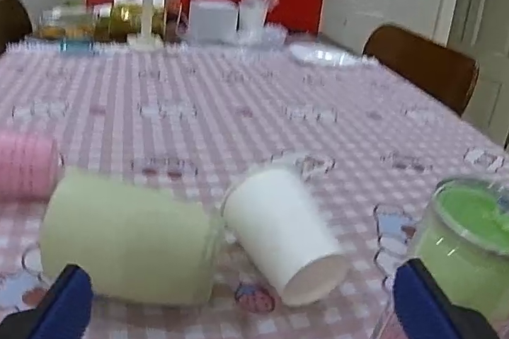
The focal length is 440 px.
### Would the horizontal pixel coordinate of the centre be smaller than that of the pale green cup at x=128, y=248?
No.

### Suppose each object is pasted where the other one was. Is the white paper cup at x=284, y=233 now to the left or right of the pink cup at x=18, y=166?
Left.

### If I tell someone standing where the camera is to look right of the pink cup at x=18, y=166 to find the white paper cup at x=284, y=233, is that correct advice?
Yes.

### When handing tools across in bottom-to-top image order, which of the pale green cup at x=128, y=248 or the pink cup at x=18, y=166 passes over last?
The pink cup.

